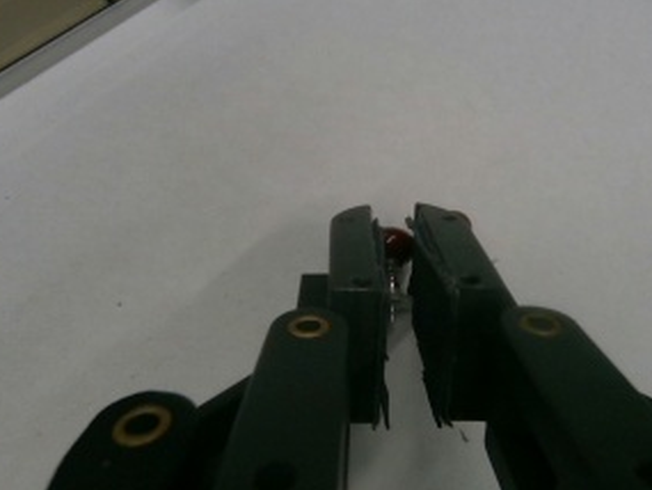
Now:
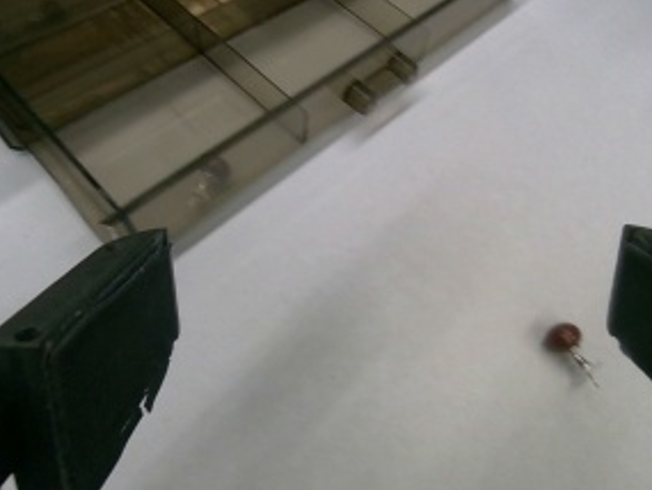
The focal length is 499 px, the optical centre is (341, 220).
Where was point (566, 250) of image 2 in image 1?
[464, 124]
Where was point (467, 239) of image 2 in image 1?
[331, 115]
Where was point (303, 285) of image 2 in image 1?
[92, 185]
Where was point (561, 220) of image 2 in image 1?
[460, 87]
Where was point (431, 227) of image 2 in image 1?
[281, 103]
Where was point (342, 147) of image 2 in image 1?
[167, 7]
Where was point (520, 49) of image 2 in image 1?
out of view
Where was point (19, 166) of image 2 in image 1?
out of view
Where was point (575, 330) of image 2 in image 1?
[463, 221]
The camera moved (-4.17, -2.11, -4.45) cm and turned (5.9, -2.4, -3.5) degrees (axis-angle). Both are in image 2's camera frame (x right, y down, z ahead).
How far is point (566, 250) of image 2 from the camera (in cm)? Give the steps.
In image 1: (464, 124)
Lens distortion: small
With the camera's turn undone = (464, 124) rotated by (-5.9, 2.4, 3.5) degrees = (489, 184)
Shift in x = 489 − 566 = -77 px
Pixels from centre = 489 − 341 = 148 px
Depth = (focal length × move right − pixels from centre × move ahead) ÷ shift = (499 × (-4.17) − 148 × (-4.45)) ÷ (-77) = (-2080.83 − (-658.6)) ÷ (-77) = -1422.23 ÷ (-77) = 18.5 cm
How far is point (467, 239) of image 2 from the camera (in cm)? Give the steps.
In image 1: (331, 115)
Lens distortion: small
With the camera's turn undone = (331, 115) rotated by (-5.9, 2.4, 3.5) degrees = (357, 168)
Shift in x = 357 − 467 = -110 px
Pixels from centre = 357 − 341 = 16 px
Depth = (focal length × move right − pixels from centre × move ahead) ÷ shift = (499 × (-4.17) − 16 × (-4.45)) ÷ (-110) = (-2080.83 − (-71.2)) ÷ (-110) = -2009.63 ÷ (-110) = 18.3 cm
